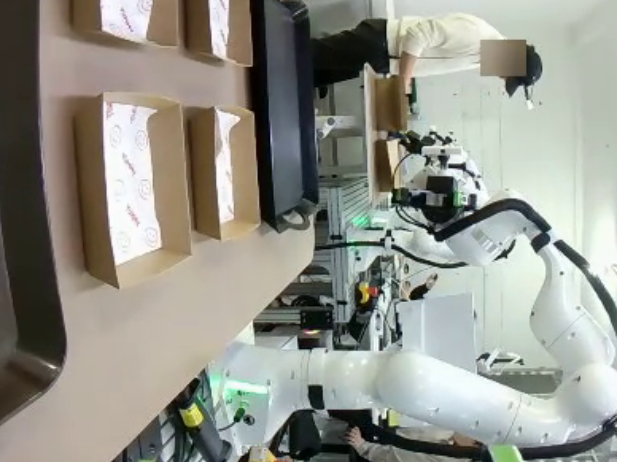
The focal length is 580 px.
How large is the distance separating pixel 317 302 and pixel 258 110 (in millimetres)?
1943

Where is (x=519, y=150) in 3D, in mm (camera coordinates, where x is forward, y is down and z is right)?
(4626, -707, 1767)

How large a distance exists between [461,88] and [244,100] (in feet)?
13.760

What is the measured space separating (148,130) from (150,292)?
0.490 feet

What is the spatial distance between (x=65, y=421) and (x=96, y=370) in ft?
0.179

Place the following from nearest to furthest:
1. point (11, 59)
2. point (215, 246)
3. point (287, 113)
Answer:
1. point (11, 59)
2. point (215, 246)
3. point (287, 113)

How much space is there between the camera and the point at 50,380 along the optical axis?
1.063 feet

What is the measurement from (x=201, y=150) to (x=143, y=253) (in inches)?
5.69

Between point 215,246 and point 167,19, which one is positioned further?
point 215,246

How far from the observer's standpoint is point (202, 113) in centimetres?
59.8

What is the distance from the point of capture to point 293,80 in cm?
100.4

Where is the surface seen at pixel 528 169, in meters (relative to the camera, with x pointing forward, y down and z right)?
(4.642, -0.549, 1.860)

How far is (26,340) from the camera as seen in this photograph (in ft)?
1.088

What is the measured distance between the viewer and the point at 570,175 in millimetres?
4574

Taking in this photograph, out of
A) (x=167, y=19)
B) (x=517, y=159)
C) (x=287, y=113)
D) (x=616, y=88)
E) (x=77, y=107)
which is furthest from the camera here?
(x=517, y=159)

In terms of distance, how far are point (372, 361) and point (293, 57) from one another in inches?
22.26

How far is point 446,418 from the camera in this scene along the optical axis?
92.0 cm

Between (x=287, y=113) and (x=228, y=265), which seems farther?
(x=287, y=113)

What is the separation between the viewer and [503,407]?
0.907 metres

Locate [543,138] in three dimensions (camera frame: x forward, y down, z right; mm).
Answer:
(4563, -805, 1966)

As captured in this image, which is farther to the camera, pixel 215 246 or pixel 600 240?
pixel 600 240

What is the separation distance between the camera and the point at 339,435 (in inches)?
134.28

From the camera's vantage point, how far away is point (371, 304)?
2.776 meters
